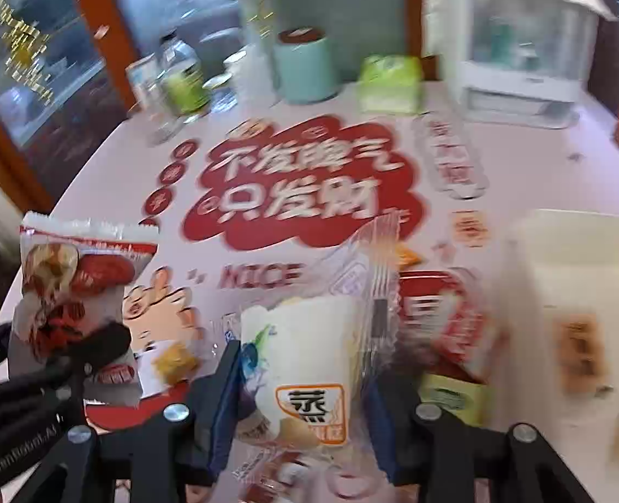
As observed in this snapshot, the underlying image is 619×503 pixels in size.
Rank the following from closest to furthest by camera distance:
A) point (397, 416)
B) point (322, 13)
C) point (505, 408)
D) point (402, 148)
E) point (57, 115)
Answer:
point (397, 416) → point (505, 408) → point (402, 148) → point (322, 13) → point (57, 115)

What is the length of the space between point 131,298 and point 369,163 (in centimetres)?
36.6

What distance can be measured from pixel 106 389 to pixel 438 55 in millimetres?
679

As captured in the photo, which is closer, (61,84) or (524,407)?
(524,407)

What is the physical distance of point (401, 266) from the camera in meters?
0.35

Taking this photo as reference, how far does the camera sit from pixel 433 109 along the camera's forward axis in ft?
1.74

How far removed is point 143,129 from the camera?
66.1cm

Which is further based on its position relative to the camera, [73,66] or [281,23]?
[73,66]

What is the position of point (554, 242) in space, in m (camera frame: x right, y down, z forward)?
(0.251, -0.011, 0.276)

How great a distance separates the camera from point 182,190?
1.596 ft

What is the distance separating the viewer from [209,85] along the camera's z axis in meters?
0.60

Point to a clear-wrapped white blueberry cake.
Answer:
(310, 355)

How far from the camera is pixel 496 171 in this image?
0.42m

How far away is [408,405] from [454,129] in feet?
1.70

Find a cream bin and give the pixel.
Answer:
(589, 323)

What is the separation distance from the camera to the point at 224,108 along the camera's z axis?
632 millimetres

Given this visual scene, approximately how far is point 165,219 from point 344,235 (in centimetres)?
25.9

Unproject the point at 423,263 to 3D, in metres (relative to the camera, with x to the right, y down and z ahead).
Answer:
(0.123, 0.012, 0.345)

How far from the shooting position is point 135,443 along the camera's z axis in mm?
60
